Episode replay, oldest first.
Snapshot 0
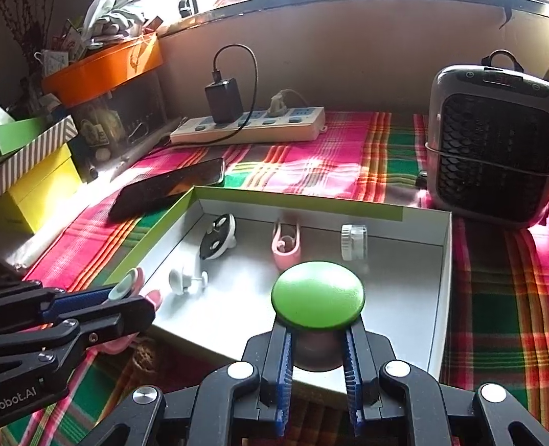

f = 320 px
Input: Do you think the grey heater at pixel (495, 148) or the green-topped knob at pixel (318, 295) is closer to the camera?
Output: green-topped knob
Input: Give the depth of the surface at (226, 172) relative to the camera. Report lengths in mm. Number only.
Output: 398
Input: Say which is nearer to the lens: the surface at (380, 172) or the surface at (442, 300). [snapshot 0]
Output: surface at (442, 300)
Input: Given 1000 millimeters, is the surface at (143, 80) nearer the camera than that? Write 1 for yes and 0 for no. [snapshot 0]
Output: 1
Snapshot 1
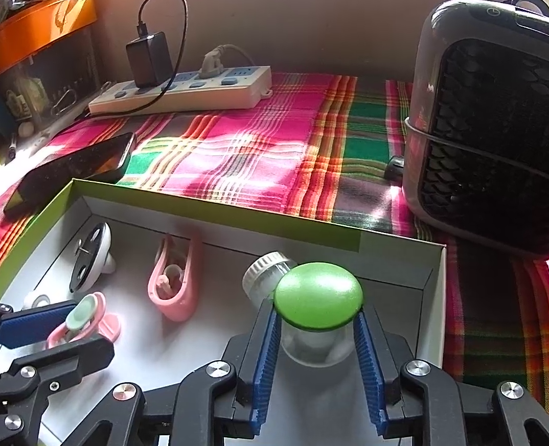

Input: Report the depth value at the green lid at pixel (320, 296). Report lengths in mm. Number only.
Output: 105
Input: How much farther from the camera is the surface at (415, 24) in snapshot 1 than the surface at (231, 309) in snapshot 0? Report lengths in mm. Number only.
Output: 102
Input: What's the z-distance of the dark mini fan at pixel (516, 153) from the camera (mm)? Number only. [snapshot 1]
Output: 108
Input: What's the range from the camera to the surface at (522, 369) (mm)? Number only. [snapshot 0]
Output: 133
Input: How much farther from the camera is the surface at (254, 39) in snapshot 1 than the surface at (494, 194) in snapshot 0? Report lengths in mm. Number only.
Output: 210
